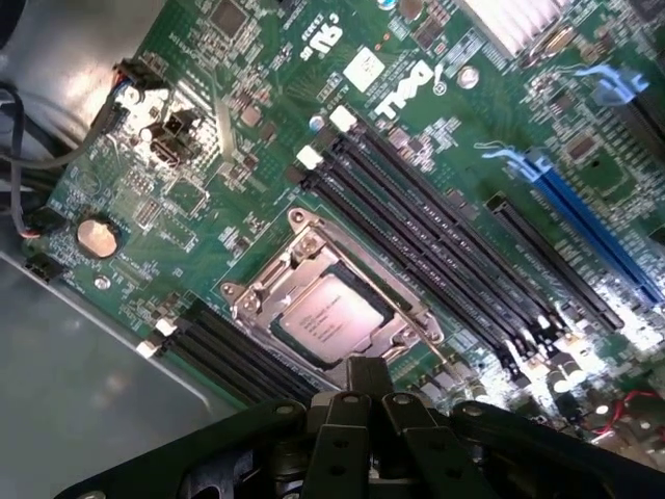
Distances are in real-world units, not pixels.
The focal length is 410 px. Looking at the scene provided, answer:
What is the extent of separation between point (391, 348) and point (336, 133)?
0.11 metres

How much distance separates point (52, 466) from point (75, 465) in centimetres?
1.7

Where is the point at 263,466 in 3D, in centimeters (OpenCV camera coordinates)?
(-1.6, 5.1, 9.7)

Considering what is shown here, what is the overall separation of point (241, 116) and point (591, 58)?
140 millimetres

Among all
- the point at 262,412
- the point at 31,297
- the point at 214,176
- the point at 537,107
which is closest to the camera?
the point at 262,412

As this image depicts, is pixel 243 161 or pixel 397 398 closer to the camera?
pixel 397 398

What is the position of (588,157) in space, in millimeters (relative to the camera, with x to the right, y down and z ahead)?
(107, -40, 169)

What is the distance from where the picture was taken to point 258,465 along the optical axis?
0.314ft

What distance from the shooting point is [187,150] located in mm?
183

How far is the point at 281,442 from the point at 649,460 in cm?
20.8

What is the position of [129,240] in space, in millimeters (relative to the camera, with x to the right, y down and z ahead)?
(-102, -7, 206)

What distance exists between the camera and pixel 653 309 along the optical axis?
0.641 feet

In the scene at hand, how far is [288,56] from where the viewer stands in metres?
0.16

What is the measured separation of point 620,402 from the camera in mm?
208

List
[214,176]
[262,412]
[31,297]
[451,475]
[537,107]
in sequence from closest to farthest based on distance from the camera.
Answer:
[451,475] → [262,412] → [537,107] → [214,176] → [31,297]

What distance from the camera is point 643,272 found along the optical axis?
17.8 centimetres

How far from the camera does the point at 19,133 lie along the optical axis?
0.20 m

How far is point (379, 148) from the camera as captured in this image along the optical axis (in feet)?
0.56

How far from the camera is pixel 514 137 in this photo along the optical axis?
0.554 ft

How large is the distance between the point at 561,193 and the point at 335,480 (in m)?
0.15

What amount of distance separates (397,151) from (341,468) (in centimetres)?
13.2

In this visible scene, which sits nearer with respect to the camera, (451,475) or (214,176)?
(451,475)

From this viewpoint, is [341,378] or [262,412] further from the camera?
[341,378]
